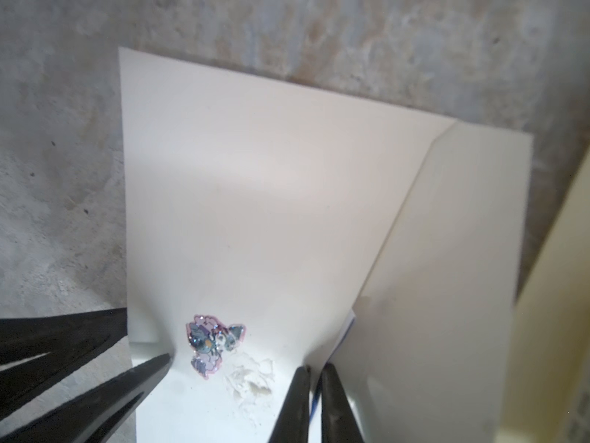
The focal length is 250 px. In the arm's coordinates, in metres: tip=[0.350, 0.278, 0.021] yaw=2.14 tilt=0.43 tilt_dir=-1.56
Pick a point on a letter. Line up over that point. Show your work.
Letter: at (349, 326)
Where the gripper would land: (309, 375)
Gap right in the image ≈ 0.015 m
Gap up in the image ≈ 0.024 m
Image right, in the arm's axes = (cos(yaw), sin(yaw)) = (cos(2.14), sin(2.14)) = (-0.539, 0.842)
Image up, in the arm's axes = (-sin(yaw), cos(yaw)) = (-0.842, -0.539)
Move = gap right × image right + gap up × image up = 0.015 × (-0.539, 0.842) + 0.024 × (-0.842, -0.539) = (-0.028, 0.000) m
New position = tip + move = (0.350, 0.278) + (-0.028, 0.000) = (0.322, 0.278) m
Length of the move = √((-0.028)² + 0.000²) = 0.028 m
Lined up before moving (within 0.02 m)? 0.028 ≥ 0.02, so no
